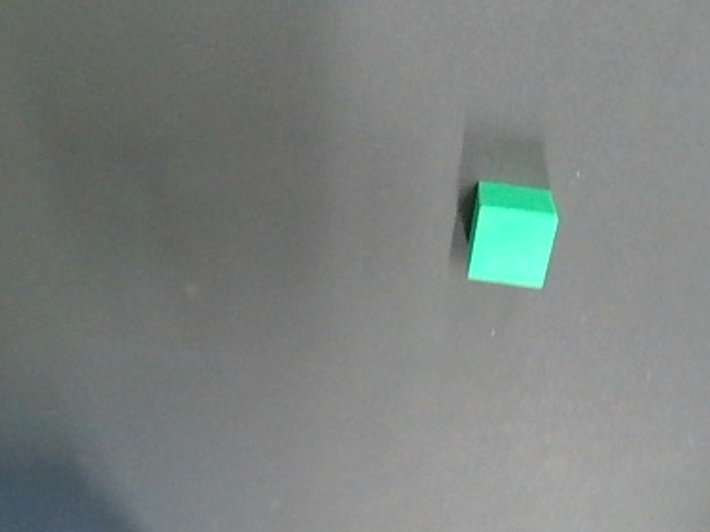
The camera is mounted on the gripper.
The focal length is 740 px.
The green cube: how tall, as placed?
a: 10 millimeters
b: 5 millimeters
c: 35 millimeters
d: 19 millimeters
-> c
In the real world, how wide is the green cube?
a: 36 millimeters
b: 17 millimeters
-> a
